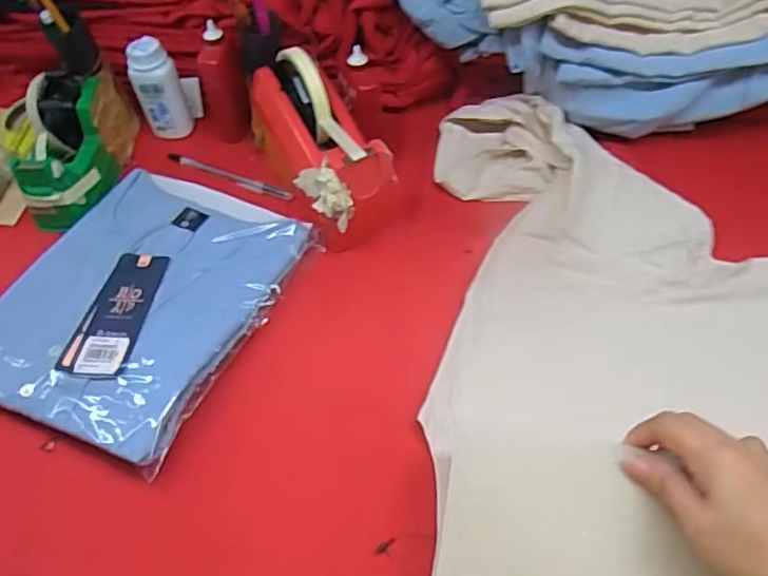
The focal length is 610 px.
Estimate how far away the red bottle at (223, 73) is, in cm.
62.0
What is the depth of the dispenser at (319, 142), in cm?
56.4
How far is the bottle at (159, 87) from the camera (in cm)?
62.7
